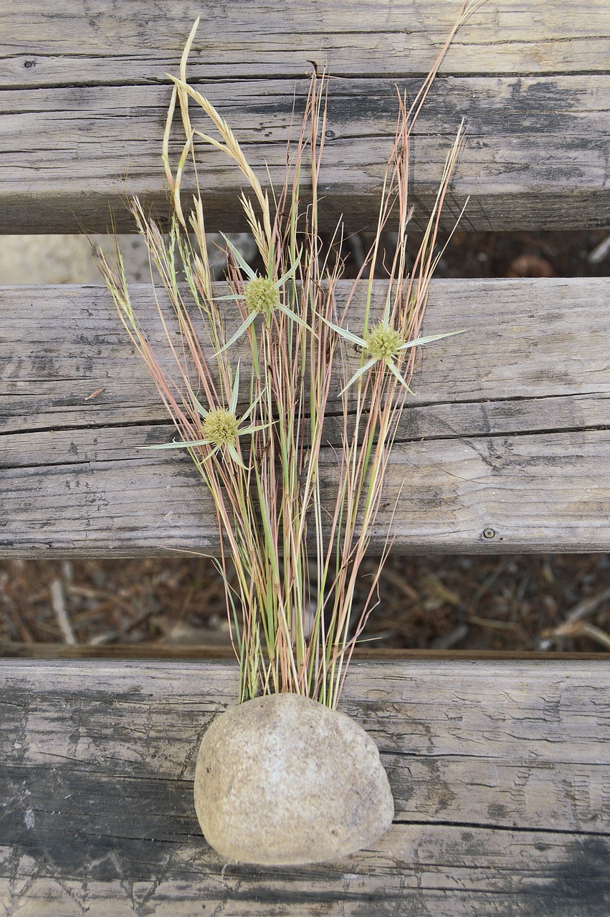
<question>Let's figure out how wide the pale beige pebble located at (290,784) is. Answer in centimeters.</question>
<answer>9.1 centimetres</answer>
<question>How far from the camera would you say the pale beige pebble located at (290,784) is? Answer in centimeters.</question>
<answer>37.7 centimetres</answer>
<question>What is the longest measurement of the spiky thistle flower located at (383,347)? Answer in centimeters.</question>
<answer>5.7 centimetres</answer>
